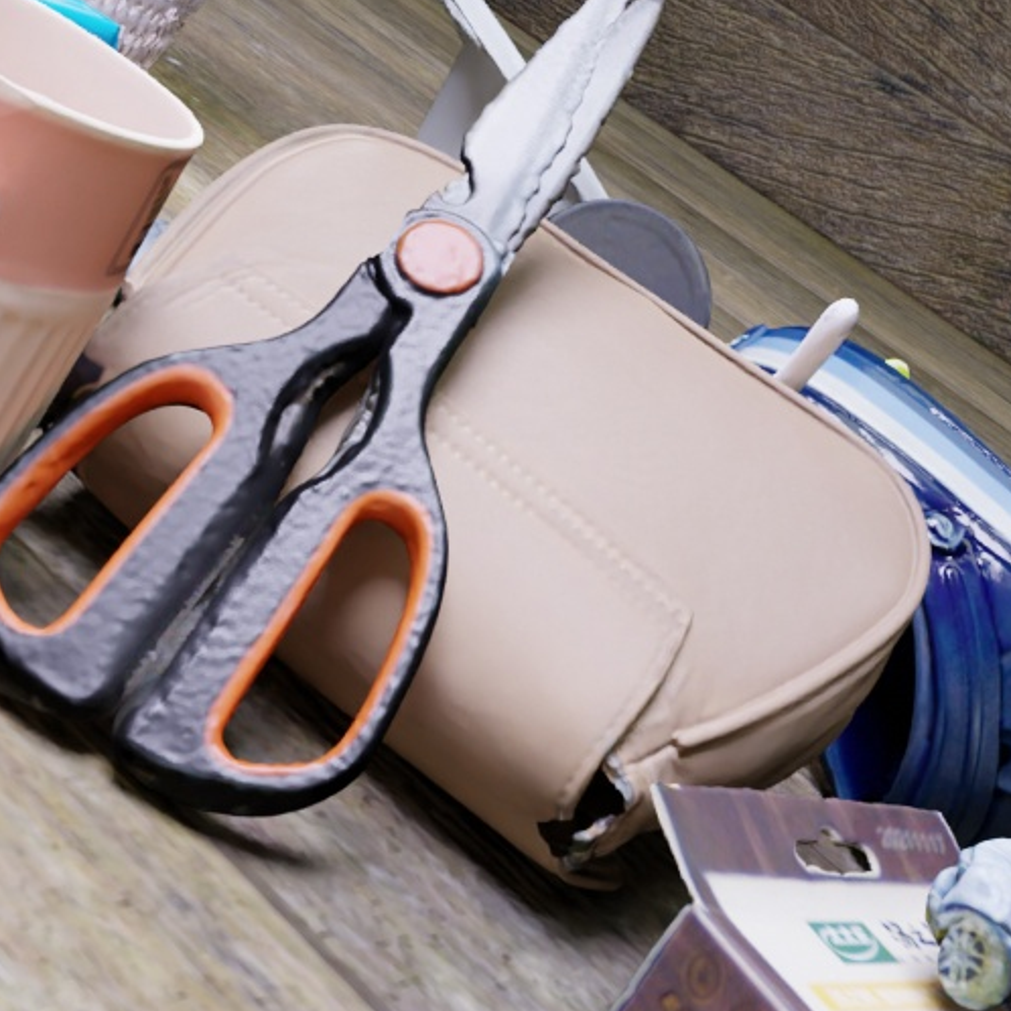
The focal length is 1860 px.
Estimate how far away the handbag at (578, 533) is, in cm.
45.9
